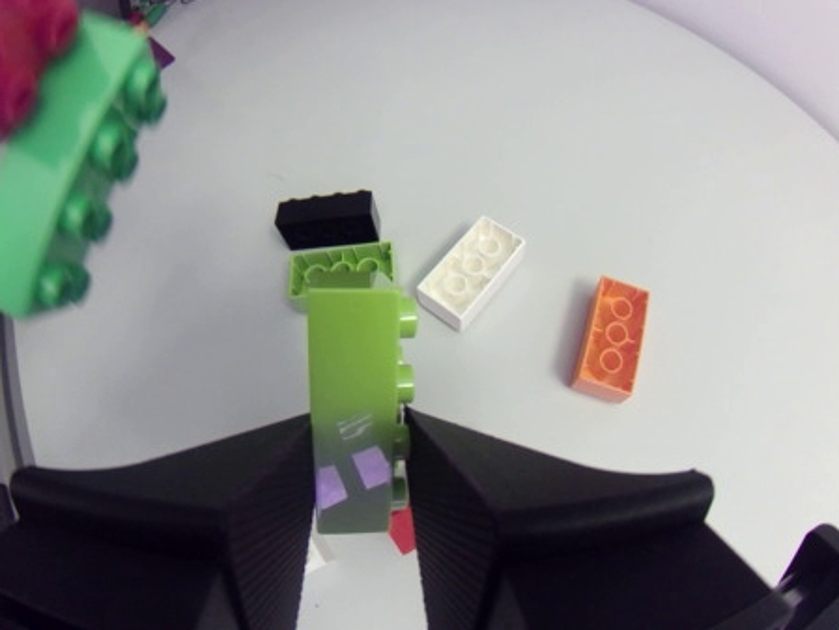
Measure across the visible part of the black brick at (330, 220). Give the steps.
Actual size ~ 6.5 cm
Edge pixels: (275, 227), (375, 215)
Size in the image = sqrt((375 - 275)**2 + (227 - 215)**2) = 101 px
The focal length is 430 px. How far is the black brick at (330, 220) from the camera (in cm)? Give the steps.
Distance from the camera = focal length * actual size / size in the image = 430 * 6.5 / 101 = 27.7 cm
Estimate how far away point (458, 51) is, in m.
0.369
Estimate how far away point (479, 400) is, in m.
0.220
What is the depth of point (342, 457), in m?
0.109
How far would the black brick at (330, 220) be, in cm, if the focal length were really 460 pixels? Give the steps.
Distance from the camera = focal length * actual size / size in the image = 460 * 6.5 / 101 = 29.6 cm
